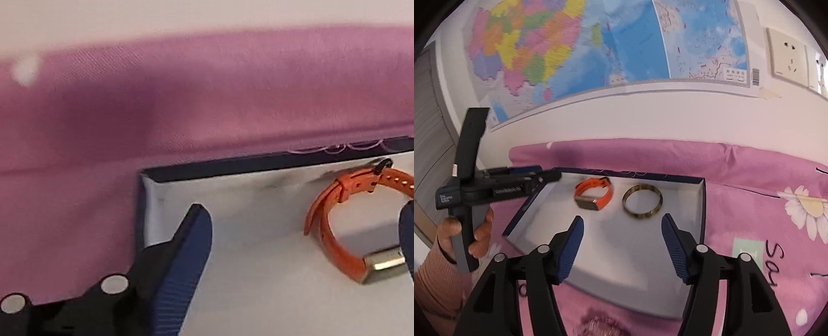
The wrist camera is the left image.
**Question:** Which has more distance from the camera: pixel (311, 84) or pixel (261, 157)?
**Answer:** Pixel (311, 84).

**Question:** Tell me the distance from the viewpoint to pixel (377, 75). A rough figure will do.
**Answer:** 0.23m.

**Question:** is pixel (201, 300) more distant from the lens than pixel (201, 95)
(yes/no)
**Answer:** No.

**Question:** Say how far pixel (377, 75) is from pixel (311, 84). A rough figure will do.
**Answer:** 0.05m.

